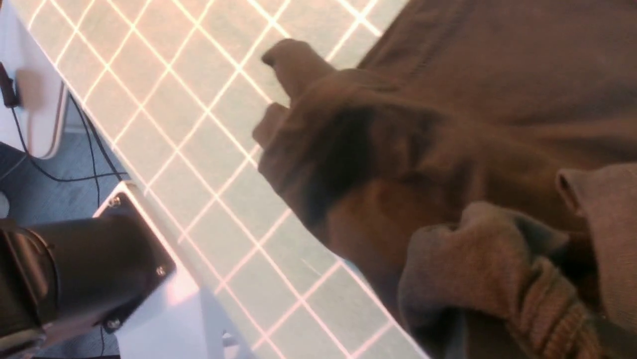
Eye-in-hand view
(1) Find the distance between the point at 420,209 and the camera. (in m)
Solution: 0.265 meters, roughly.
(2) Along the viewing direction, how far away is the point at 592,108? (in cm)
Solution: Roughly 23.8 centimeters from the viewpoint.
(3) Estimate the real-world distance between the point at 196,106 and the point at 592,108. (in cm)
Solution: About 26.7 centimeters, straight-line.
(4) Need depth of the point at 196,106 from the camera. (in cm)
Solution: Approximately 35.2 centimeters.
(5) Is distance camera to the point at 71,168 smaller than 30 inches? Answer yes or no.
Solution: No.
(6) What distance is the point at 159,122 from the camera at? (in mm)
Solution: About 368 millimeters.
